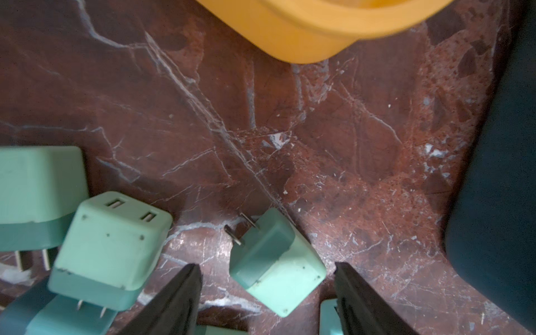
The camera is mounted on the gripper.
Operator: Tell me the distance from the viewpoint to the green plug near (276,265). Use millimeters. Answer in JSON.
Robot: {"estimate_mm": 104}
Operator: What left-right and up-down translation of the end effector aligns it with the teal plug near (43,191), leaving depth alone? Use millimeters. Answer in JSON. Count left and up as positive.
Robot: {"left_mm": 103, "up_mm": 39}
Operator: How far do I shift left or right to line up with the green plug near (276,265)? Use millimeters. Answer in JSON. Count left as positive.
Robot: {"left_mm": -5}
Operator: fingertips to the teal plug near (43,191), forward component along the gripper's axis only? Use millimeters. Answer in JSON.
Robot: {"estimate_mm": 10}
